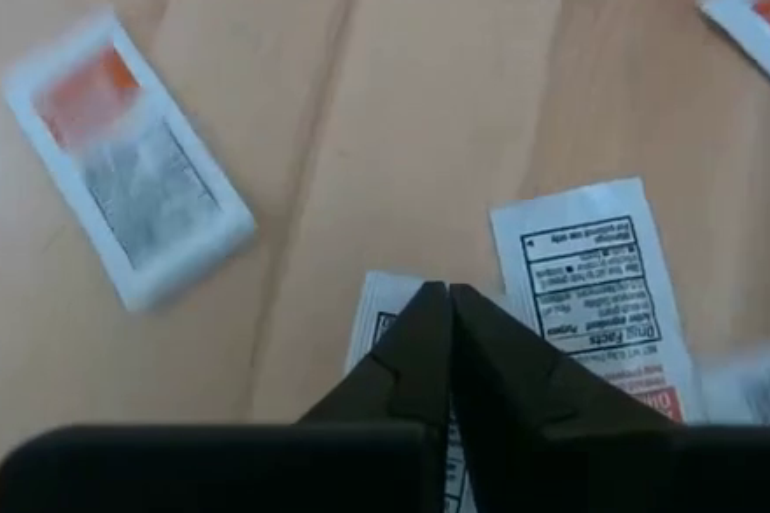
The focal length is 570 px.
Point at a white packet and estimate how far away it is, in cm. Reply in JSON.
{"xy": [158, 207], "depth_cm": 10.7}
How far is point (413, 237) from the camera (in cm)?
10.3
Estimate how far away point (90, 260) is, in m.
0.107
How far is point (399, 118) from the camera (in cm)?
10.8
